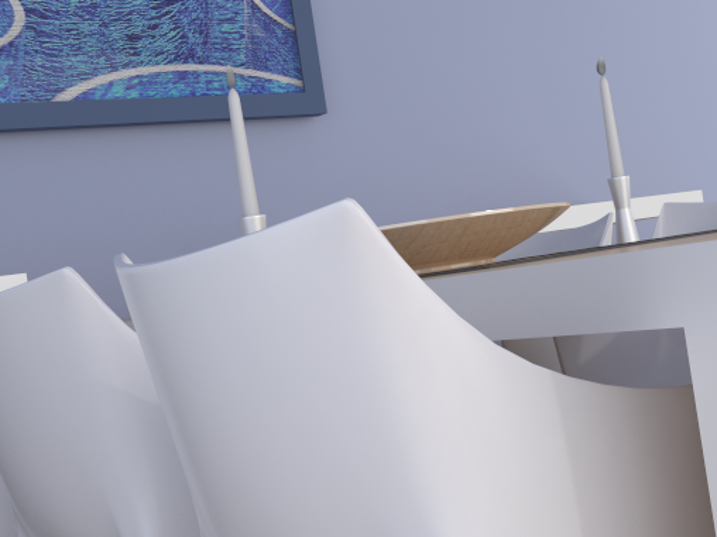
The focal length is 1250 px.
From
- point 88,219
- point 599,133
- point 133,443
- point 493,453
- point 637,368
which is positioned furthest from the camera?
point 599,133

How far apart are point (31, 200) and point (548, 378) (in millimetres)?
2250

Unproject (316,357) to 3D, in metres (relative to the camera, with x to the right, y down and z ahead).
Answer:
(-0.03, 0.07, 0.99)

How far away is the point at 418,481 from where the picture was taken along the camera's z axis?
0.98 meters

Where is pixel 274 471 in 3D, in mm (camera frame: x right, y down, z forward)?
(-69, 168, 1053)

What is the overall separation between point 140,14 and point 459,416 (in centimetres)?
241

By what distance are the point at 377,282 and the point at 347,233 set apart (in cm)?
4

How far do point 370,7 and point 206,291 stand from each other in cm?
274

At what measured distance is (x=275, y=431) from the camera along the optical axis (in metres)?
1.04

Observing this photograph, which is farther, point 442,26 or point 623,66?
point 623,66

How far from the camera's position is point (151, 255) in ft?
10.6

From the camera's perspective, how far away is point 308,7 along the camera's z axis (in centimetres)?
346

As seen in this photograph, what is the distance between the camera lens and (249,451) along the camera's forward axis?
107 cm

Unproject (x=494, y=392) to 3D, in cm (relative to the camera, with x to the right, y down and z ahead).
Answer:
(11, 10, 100)

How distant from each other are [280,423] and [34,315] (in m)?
0.53

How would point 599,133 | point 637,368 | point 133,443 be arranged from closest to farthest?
point 133,443, point 637,368, point 599,133

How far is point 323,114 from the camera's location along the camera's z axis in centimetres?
354

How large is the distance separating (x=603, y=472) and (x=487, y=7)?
3039mm

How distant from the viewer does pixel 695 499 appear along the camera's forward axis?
1.12 metres

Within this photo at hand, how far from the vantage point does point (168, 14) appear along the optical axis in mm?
3229

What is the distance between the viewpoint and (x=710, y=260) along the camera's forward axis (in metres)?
0.97

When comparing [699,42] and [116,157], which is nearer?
[116,157]

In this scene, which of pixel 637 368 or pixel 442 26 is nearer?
pixel 637 368
